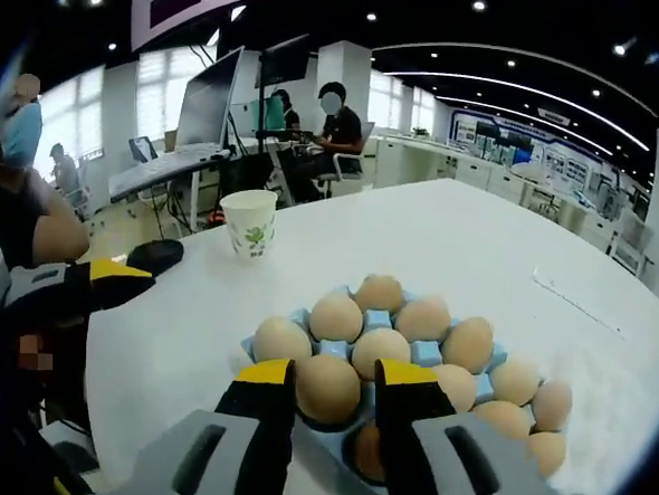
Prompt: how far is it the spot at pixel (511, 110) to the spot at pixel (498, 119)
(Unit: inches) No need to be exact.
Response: around 20 inches

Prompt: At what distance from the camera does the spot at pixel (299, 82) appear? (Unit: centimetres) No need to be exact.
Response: around 413 centimetres

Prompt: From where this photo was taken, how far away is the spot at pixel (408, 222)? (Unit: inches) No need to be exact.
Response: around 17 inches

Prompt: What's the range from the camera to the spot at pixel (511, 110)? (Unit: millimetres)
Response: around 3842 millimetres

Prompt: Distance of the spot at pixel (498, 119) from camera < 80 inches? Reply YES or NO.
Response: NO

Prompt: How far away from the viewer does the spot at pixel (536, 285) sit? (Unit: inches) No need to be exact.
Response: around 11 inches

